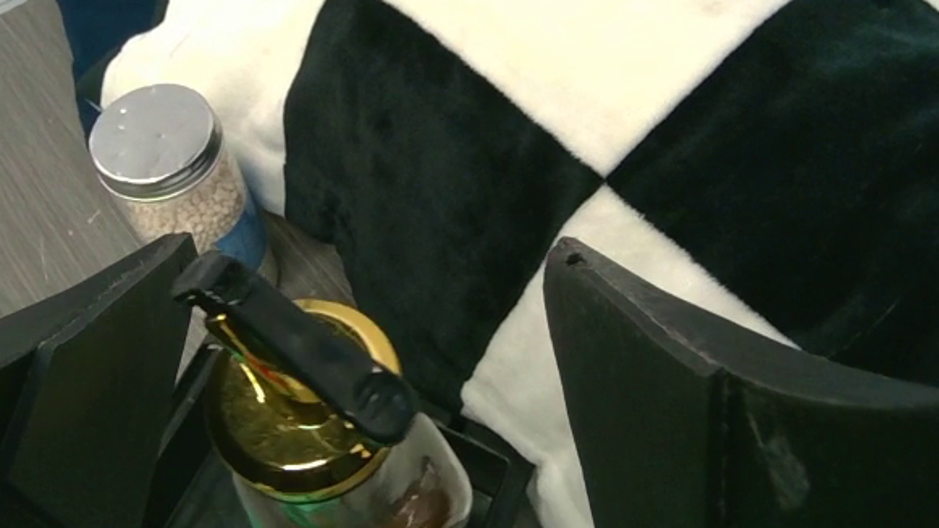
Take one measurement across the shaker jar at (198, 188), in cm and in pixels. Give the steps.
True size: about 5.5 cm
Edges: (127, 220), (238, 171)
Size in pixels = sqrt((238 - 127)^2 + (220 - 171)^2) = 121 px
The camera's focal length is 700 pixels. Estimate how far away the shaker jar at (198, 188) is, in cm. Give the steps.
Distance from the camera = focal length * true size / size in pixels = 700 * 5.5 / 121 = 31.8 cm
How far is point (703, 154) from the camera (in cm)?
22.2
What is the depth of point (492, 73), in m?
0.26
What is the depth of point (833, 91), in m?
0.22
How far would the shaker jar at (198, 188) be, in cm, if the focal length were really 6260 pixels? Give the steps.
Distance from the camera = focal length * true size / size in pixels = 6260 * 5.5 / 121 = 284.5 cm
